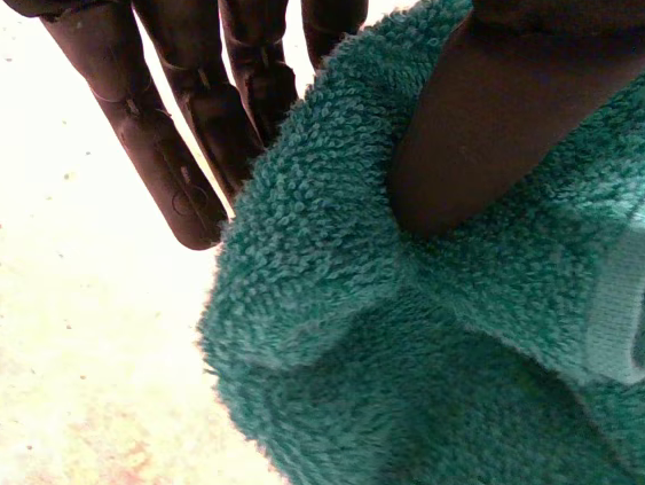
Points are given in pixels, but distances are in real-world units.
Going straight from the spot at pixel (61, 282) to the spot at pixel (89, 103) covers 270 mm.
The spot at pixel (32, 429) has a depth from the camera of 481 mm.
In the depth comparison of the spot at pixel (77, 85) and the spot at pixel (193, 376), the closer one is the spot at pixel (193, 376).
Looking at the spot at pixel (89, 103) and the spot at pixel (61, 282), the one further back is the spot at pixel (89, 103).
From the camera's viewpoint, the closer of the spot at pixel (4, 72) and the spot at pixel (61, 451) is the spot at pixel (61, 451).
